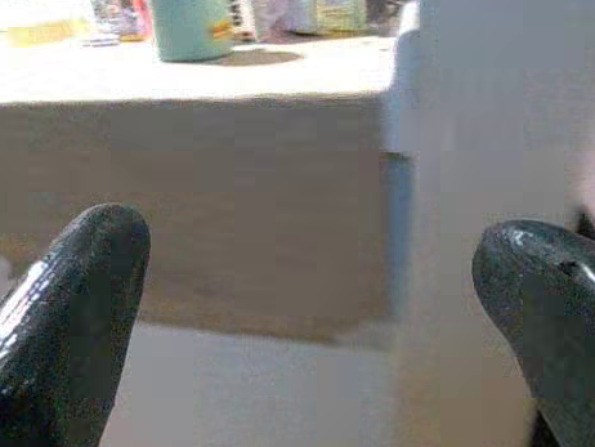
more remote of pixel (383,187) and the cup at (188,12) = cup at (188,12)
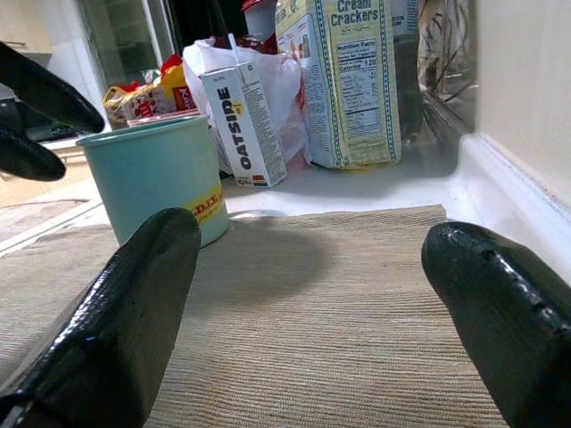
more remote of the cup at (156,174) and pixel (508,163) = cup at (156,174)
